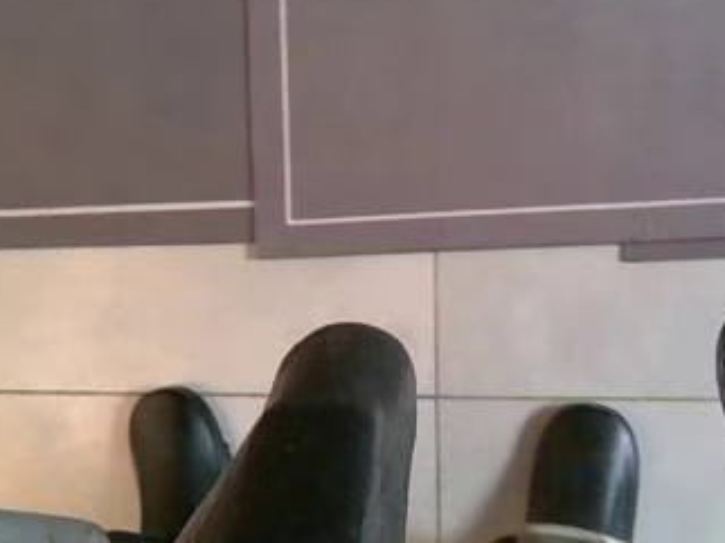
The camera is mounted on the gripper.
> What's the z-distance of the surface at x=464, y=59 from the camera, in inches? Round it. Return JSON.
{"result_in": 25}
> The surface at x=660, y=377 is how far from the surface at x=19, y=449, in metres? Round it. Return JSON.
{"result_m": 0.50}
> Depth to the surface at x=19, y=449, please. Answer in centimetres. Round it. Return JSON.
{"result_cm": 76}
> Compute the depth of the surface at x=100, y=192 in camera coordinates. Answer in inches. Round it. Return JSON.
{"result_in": 29}
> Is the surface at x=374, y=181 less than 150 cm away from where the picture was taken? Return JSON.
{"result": true}
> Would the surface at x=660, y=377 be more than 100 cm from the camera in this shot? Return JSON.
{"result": false}
